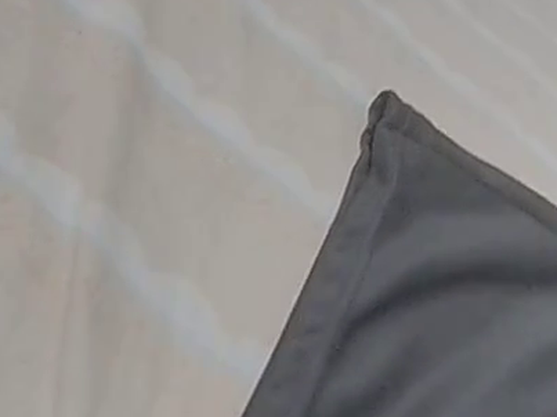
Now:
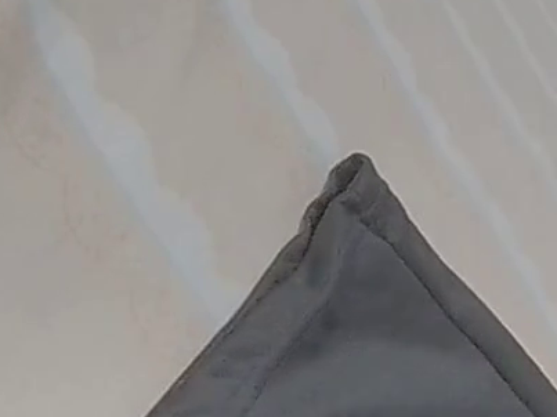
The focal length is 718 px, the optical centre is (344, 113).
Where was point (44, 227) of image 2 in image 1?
[200, 183]
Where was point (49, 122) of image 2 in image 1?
[177, 120]
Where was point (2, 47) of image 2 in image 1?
[130, 81]
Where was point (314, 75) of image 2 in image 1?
[333, 47]
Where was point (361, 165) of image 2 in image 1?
[389, 97]
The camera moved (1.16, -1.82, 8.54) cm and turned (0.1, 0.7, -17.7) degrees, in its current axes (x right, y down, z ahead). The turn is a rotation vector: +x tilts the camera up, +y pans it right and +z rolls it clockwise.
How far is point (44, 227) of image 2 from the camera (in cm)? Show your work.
Match in image 1: (200, 183)
Lens distortion: too large to triangulate
Depth by eye ≈ 15.8 cm
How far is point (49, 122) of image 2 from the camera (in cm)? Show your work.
Match in image 1: (177, 120)
Lens distortion: too large to triangulate
Depth by eye ≈ 17.1 cm
